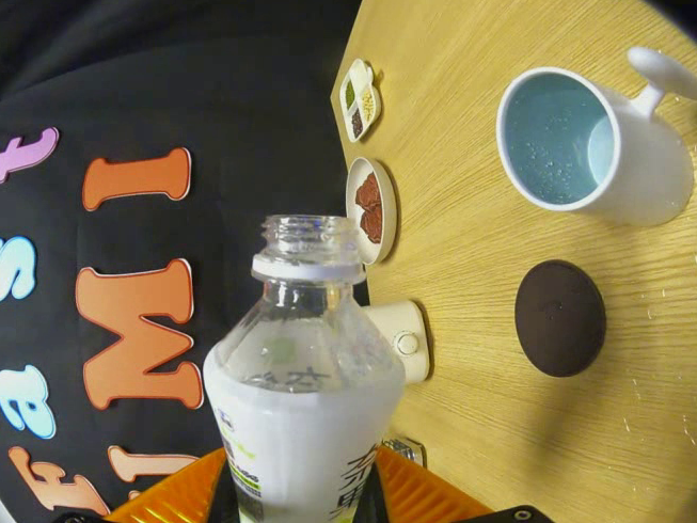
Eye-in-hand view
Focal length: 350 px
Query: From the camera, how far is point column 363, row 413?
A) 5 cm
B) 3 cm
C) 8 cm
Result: C)
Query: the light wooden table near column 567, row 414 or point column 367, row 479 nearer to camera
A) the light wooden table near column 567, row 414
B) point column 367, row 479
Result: B)
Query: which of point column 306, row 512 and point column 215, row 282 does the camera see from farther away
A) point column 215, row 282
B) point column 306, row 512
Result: A)
